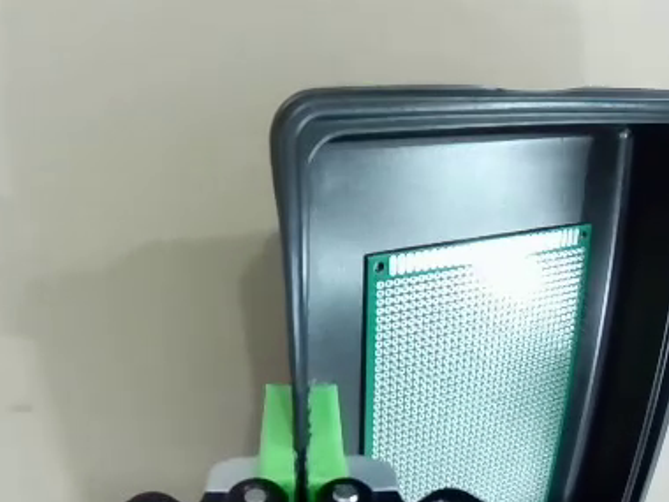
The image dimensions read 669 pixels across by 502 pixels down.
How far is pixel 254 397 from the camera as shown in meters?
0.205

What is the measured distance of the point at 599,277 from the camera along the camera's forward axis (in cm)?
18.3

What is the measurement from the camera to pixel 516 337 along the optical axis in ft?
0.581

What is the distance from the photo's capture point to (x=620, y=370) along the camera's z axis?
186 millimetres

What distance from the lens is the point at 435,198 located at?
0.502 feet

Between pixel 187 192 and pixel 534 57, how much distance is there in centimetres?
13.8

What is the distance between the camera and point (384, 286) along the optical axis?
15.5 centimetres

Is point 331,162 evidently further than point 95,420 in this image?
No

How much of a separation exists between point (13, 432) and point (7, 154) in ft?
0.280

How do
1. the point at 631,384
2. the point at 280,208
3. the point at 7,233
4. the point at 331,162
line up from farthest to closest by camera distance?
the point at 631,384
the point at 7,233
the point at 331,162
the point at 280,208

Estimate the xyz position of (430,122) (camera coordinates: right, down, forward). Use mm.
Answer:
(19, -26, 124)

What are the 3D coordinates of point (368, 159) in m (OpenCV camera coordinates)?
(0.008, -0.021, 0.143)

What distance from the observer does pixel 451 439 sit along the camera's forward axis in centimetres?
18.1

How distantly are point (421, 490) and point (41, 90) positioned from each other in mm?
161

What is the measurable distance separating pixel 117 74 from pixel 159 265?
57 mm

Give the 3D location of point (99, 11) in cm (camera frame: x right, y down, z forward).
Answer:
(-6.4, -6.6, 15.8)

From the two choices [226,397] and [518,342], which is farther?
[226,397]

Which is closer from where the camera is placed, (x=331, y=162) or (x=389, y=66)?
(x=331, y=162)

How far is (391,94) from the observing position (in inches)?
4.58

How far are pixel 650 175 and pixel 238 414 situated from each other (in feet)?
0.491

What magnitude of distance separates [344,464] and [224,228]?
0.302 ft

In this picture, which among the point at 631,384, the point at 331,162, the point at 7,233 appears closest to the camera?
the point at 331,162

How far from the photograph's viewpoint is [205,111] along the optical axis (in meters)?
0.178
